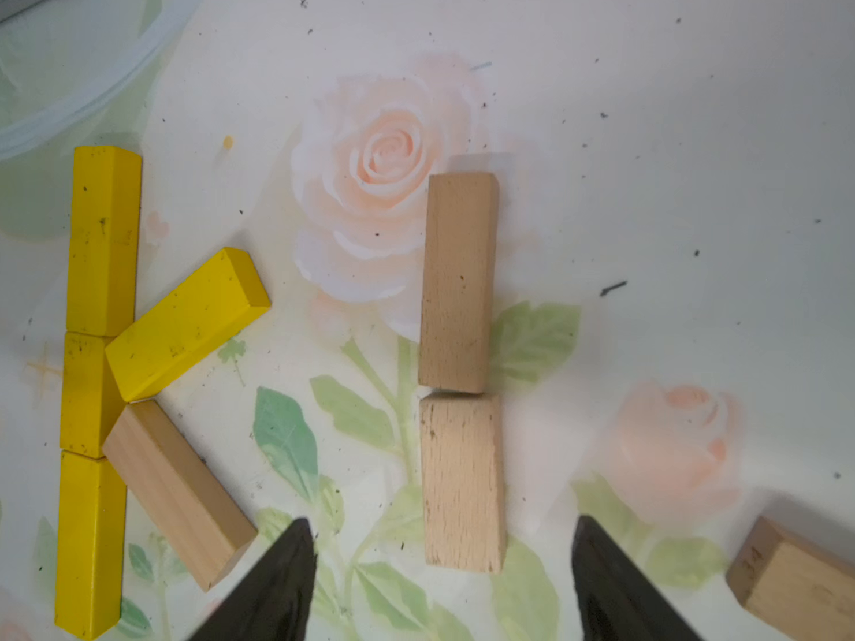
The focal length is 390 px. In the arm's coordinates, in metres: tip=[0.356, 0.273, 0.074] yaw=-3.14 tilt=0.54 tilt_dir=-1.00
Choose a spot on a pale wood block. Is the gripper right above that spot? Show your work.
Pale wood block: at (461, 420)
Spot straight below the gripper: (486, 453)
Offset right in the image ≈ -0.010 m
Offset up in the image ≈ 0.010 m
Image right, in the arm's axes = (cos(yaw), sin(yaw)) = (cos(-3.14), sin(-3.14)) = (-1.000, -0.002)
Image up, in the arm's axes = (-sin(yaw), cos(yaw)) = (0.002, -1.000)
Move = offset right × image right + offset up × image up = -0.010 × (-1.000, -0.002) + 0.010 × (0.002, -1.000) = (0.010, -0.010) m
Target = tip + move = (0.356, 0.273) + (0.010, -0.010) = (0.366, 0.263) m
Length of the move = √(0.010² + (-0.010)²) = 0.014 m
Lined up (within 0.02 m)? 0.014 < 0.02, so yes
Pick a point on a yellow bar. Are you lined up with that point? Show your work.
Yellow bar: at (107, 168)
Spot straight below the gripper: (486, 453)
Offset right in the image ≈ -0.190 m
Offset up in the image ≈ 0.113 m
Image right, in the arm's axes = (cos(yaw), sin(yaw)) = (cos(-3.14), sin(-3.14)) = (-1.000, -0.002)
Image up, in the arm's axes = (-sin(yaw), cos(yaw)) = (0.002, -1.000)
Move = offset right × image right + offset up × image up = -0.190 × (-1.000, -0.002) + 0.113 × (0.002, -1.000) = (0.190, -0.113) m
Target = tip + move = (0.356, 0.273) + (0.190, -0.113) = (0.546, 0.160) m
Length of the move = √(0.190² + (-0.113)²) = 0.221 m
Lined up (within 0.02 m)? 0.221 ≥ 0.02, so no
